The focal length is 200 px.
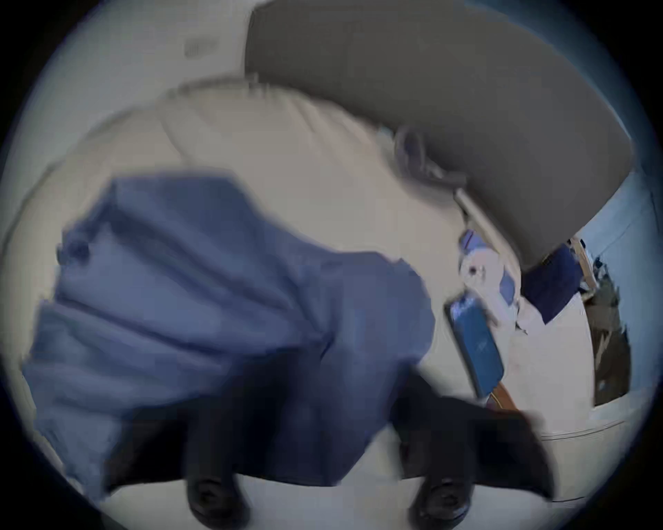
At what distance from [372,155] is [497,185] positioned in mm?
300

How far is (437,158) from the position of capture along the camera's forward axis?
386 mm

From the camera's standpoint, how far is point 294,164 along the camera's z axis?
0.800ft

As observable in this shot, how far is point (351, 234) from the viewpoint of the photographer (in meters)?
0.212

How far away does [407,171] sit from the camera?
1.023ft

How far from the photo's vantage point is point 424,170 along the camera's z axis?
312 mm

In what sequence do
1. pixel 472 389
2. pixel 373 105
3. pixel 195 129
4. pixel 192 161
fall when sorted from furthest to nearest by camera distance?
pixel 373 105 → pixel 195 129 → pixel 192 161 → pixel 472 389

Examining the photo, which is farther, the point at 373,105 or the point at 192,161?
the point at 373,105

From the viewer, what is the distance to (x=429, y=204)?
0.285 m

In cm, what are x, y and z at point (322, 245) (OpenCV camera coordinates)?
(-1.0, -2.0, 19.6)

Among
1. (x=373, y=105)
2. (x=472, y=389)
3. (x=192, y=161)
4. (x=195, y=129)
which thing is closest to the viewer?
(x=472, y=389)

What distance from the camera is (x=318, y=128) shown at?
31.9 centimetres

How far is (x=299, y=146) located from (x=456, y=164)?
357 mm

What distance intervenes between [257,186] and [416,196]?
23.5 centimetres

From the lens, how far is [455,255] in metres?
0.247

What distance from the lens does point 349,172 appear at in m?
0.264

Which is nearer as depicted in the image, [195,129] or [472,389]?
[472,389]

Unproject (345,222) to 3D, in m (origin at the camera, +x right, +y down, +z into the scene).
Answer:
(0.016, -0.049, 0.218)

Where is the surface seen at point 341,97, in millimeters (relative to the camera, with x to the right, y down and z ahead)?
(29, -504, 445)

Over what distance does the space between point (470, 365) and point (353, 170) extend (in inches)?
11.91

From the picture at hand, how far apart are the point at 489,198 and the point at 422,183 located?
206mm

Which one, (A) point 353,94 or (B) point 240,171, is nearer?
(B) point 240,171

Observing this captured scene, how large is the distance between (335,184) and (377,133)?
0.829ft
